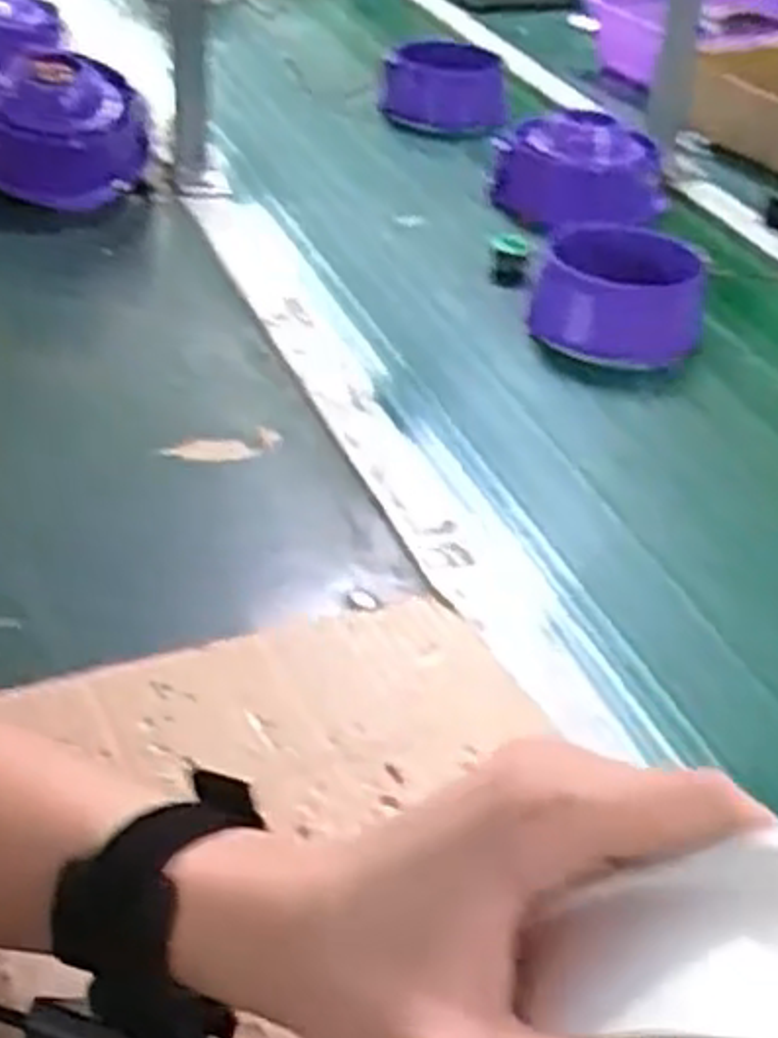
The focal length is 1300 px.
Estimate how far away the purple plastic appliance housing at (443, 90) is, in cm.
122.3
